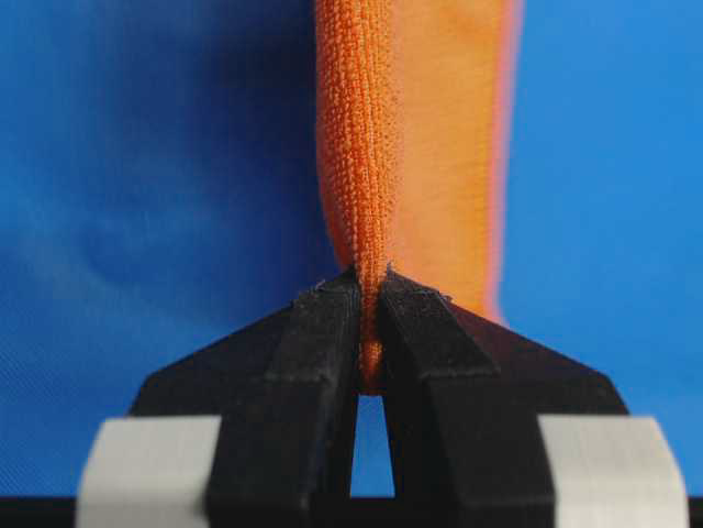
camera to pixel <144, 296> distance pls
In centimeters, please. 24.8 cm
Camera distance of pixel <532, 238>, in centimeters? 27.8 cm
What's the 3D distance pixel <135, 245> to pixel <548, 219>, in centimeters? 16.0 cm
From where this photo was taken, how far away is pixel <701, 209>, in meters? 0.295 m
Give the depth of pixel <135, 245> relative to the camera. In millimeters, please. 249 mm
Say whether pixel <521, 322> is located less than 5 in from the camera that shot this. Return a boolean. false
